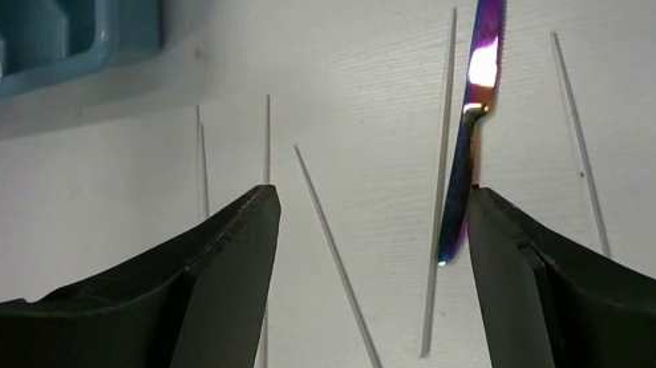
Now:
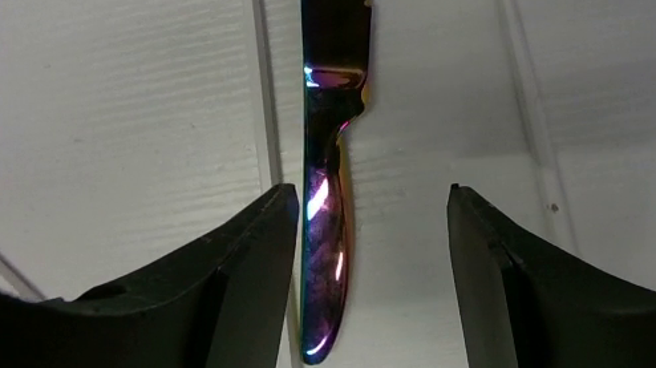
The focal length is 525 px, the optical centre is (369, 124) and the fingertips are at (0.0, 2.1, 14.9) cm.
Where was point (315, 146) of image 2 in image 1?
[464, 130]
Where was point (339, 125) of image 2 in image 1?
[476, 120]
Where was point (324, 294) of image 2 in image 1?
[454, 212]
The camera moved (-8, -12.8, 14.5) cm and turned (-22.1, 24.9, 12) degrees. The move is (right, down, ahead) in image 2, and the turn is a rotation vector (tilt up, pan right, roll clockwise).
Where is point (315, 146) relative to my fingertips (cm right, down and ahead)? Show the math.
Same point in image 1: (464, 130)
Lens distortion: small
With the camera's turn undone = (464, 130) rotated by (22.1, -24.9, -12) degrees = (204, -83)
Parallax in y = -83 - 146 = -229 px
Pixels from centre = -83 - 124 = -207 px
Depth = (focal length · move down - pixels from centre · move ahead) / parallax = (525 · (-12.8) - (-207) · 14.5) / (-229) = (-6720 - (-3001.5)) / (-229) = -3718.5 / (-229) = 16.2 cm
Right of the camera = (x - centre x) · depth / focal length = (315 - 369) · 16.2 / 525 = -1.7 cm
Down from the camera = (y - centre y) · depth / focal length = (146 - 124) · 16.2 / 525 = 0.7 cm
Offset = (right, down, depth) - fingertips = (-1.7, 0.7, 16.2) - (0.0, 2.1, 14.9) = (-1.7, -1.4, 1.3) cm
Between the fingers? no
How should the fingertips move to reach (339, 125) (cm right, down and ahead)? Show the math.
Same point in image 1: (476, 120)
Lens distortion: small
With the camera's turn undone = (476, 120) rotated by (22.1, -24.9, -12) degrees = (215, -96)
Parallax in y = -96 - 125 = -221 px
Pixels from centre = -96 - 124 = -220 px
Depth = (focal length · move down - pixels from centre · move ahead) / parallax = (525 · (-12.8) - (-220) · 14.5) / (-221) = (-6720 - (-3190)) / (-221) = -3530 / (-221) = 16.0 cm
Right of the camera = (x - centre x) · depth / focal length = (339 - 369) · 16.0 / 525 = -0.9 cm
Down from the camera = (y - centre y) · depth / focal length = (125 - 124) · 16.0 / 525 = 0.0 cm
Offset = (right, down, depth) - fingertips = (-0.9, 0.0, 16.0) - (0.0, 2.1, 14.9) = (-0.9, -2.1, 1.1) cm
Between the fingers? no
